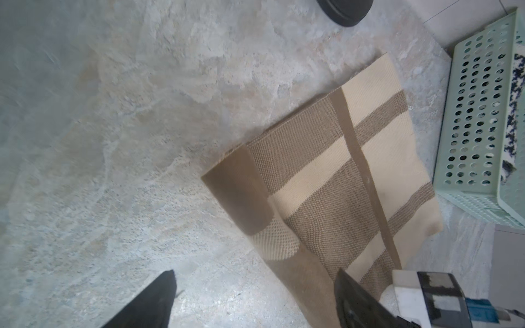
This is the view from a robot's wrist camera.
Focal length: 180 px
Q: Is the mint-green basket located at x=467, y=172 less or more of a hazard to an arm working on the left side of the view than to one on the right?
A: less
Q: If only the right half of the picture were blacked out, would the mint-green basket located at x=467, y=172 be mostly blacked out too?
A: yes
